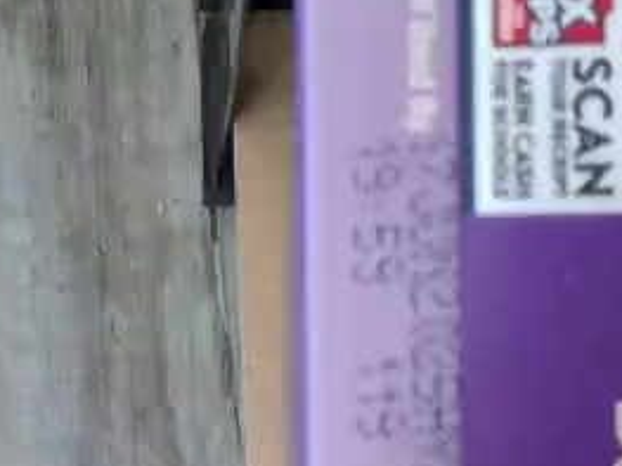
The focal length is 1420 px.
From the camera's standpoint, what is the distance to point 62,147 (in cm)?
39.0

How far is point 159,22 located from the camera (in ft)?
1.31

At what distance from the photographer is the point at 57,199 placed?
0.39 m

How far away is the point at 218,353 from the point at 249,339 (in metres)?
0.07

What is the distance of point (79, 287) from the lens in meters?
0.39

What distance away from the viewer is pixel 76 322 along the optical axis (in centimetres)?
38.3

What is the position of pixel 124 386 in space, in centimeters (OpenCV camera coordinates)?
(-5.1, 4.2, 38.2)

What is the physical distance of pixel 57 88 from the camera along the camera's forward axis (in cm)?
39.2

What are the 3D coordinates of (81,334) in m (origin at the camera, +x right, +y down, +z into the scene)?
(-0.062, 0.027, 0.383)

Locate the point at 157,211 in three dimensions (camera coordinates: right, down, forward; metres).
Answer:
(-0.042, -0.006, 0.390)

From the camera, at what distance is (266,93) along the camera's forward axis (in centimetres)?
32.3

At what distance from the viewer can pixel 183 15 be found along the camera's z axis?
1.311ft

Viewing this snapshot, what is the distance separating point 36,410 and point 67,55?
0.10 metres

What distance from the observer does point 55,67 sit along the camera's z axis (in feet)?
1.29
